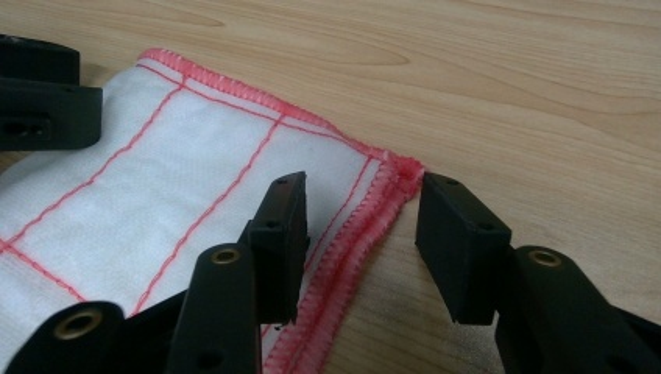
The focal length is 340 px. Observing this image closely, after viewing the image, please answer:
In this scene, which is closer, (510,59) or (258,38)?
(510,59)

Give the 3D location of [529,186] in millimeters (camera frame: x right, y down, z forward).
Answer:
(68, -1, 115)

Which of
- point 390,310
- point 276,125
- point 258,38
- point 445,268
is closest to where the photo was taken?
point 445,268

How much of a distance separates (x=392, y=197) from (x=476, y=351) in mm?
49

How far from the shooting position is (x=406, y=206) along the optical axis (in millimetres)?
106

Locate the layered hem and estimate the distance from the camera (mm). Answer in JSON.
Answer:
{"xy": [374, 211], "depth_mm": 102}

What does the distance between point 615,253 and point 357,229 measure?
79mm

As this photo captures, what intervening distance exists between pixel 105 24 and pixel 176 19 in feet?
0.138

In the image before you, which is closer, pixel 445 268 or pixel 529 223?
pixel 445 268

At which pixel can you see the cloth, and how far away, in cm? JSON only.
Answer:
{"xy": [155, 194], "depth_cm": 10.8}

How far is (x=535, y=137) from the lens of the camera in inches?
4.87

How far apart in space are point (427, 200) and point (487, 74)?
8.4cm

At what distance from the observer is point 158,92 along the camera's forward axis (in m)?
0.140

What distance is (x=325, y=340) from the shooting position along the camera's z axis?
0.090 m

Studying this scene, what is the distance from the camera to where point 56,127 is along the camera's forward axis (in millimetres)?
119

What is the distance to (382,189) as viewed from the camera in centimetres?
10.1

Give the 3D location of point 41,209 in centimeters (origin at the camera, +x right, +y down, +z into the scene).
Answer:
(-9.4, 0.7, 11.0)

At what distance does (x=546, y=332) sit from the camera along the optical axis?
5.2 centimetres

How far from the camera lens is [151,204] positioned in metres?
0.105
